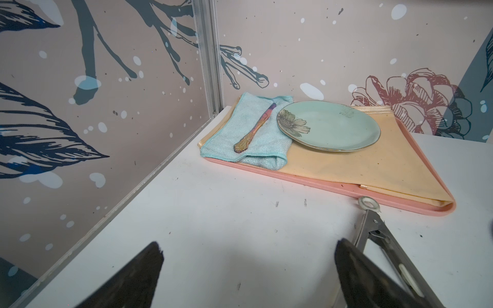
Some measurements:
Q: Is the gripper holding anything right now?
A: No, its fingers are apart with nothing held between them.
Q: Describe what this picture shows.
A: A robot gripper faces a white tabletop with a metal hinged utensil like tongs and a tray holding a pale green plate, a blue cloth and a utensil, with floral-patterned panels behind.
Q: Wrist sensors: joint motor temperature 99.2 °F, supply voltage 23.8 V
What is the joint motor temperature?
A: 99.2 °F
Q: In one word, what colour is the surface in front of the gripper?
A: White
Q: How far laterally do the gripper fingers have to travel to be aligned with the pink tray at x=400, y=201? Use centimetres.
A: right: 20.7 cm
